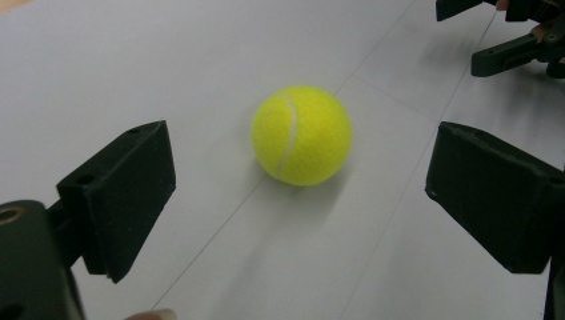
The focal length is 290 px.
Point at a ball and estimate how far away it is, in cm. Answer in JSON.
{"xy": [301, 135], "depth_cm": 16.5}
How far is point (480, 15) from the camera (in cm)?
38.2
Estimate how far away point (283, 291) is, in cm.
17.5
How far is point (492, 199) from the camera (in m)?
0.072
